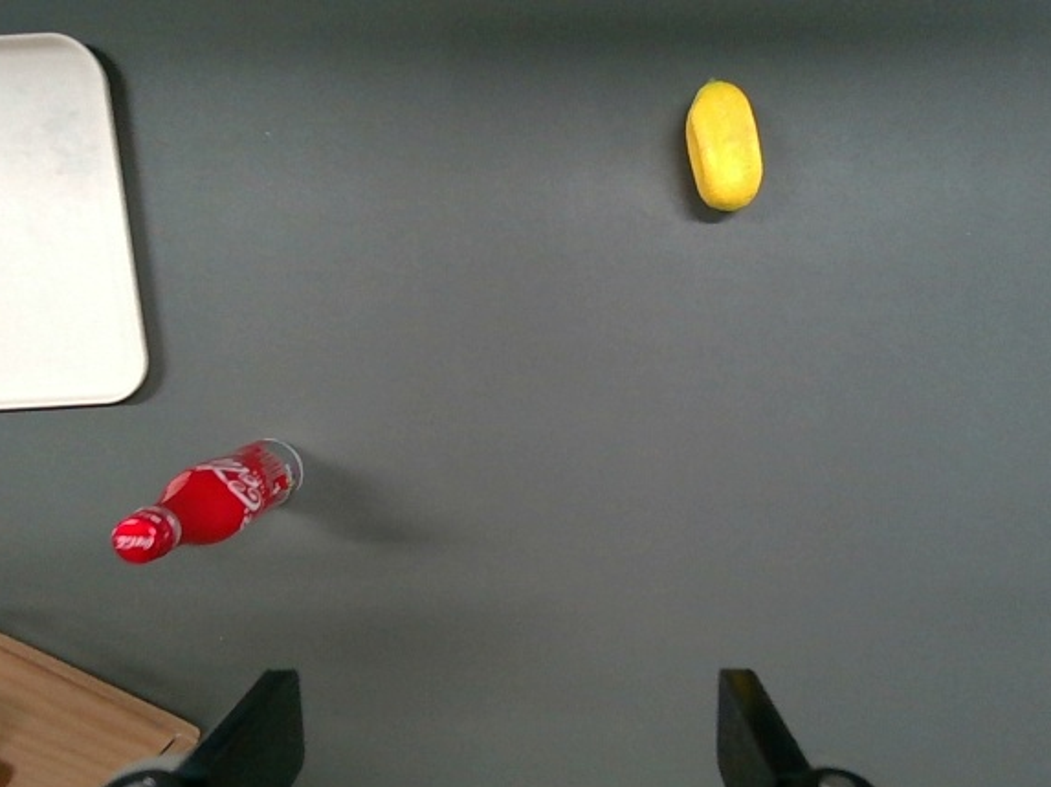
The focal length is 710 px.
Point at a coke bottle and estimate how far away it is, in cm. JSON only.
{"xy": [206, 505], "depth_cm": 43.1}
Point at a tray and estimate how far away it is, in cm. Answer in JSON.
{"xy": [33, 239], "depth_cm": 52.6}
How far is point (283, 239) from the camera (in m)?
0.528
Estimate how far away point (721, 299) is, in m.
0.536
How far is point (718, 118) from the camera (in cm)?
46.8
